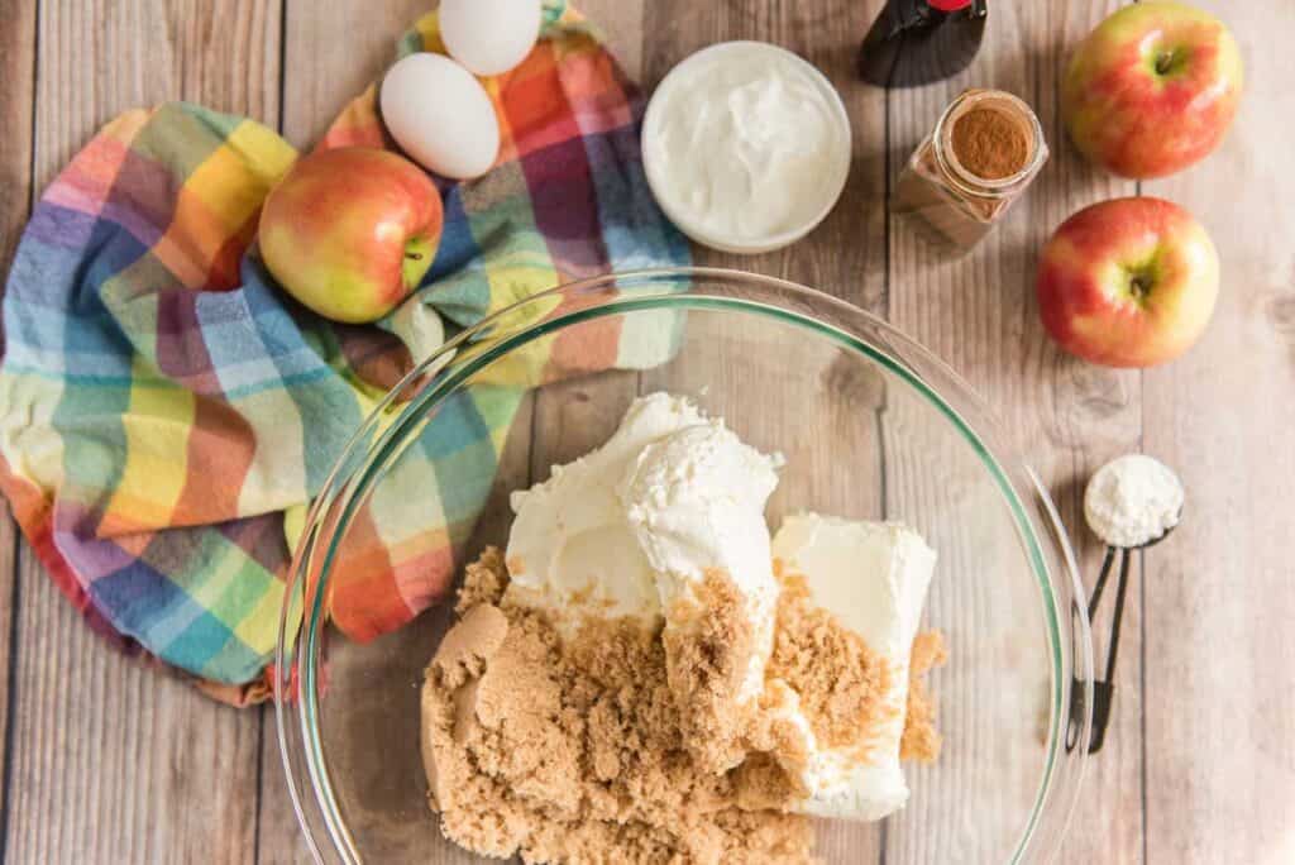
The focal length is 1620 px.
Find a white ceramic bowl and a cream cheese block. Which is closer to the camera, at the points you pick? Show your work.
White ceramic bowl: at (658, 170), depth ~ 67.3 cm
Cream cheese block: at (884, 624), depth ~ 61.0 cm
Comparison: 61.0 < 67.3
Answer: cream cheese block
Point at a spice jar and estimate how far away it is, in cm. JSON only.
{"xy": [971, 167], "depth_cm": 64.0}
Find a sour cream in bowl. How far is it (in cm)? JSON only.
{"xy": [746, 146], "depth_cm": 67.0}
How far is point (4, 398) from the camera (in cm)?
67.6
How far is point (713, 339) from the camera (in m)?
0.651
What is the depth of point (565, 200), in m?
0.686
